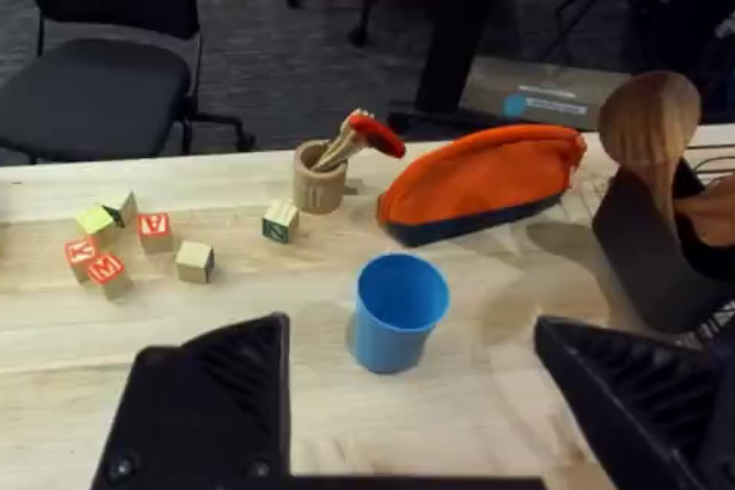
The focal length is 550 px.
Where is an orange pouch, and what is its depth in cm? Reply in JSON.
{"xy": [493, 177], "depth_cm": 58.6}
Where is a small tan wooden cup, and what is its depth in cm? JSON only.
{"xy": [317, 187], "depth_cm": 59.5}
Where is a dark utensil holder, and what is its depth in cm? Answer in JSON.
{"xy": [682, 279], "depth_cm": 46.3}
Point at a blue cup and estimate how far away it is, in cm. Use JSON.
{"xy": [402, 286], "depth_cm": 49.5}
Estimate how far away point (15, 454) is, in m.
0.469
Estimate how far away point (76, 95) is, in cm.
136.0
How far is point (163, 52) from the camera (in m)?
1.478
